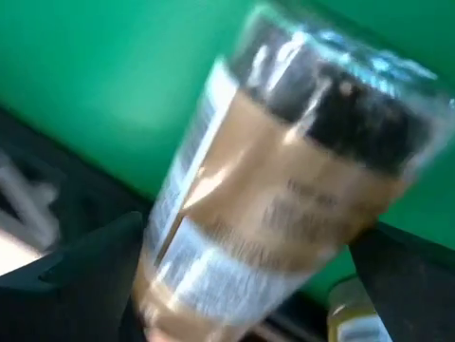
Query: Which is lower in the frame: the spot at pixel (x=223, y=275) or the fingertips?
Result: The spot at pixel (x=223, y=275)
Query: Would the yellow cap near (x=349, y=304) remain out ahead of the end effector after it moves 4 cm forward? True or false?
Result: False
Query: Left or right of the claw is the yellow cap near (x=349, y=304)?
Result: Right
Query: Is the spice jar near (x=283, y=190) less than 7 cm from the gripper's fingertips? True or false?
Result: True
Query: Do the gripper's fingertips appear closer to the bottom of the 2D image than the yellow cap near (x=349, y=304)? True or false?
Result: False
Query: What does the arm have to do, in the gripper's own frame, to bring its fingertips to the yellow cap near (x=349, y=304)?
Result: Right: 5.6 cm, down: 5.1 cm, forward: 1.8 cm
